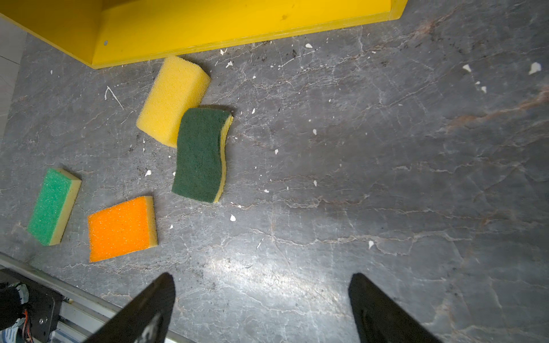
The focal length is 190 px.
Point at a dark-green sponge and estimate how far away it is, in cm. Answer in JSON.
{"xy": [199, 181], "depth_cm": 24.2}
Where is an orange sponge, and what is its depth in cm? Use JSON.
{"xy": [123, 226], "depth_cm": 27.8}
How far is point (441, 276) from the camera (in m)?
0.176
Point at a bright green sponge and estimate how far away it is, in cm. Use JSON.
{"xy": [61, 183], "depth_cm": 33.6}
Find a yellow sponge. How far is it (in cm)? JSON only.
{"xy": [181, 82], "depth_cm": 27.0}
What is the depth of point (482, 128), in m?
0.179
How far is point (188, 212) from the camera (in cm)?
27.0
